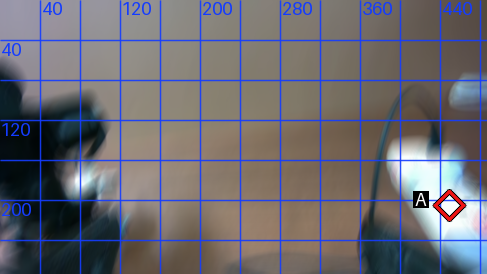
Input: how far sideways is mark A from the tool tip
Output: 0.227 m right
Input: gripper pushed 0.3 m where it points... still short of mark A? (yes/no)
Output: no
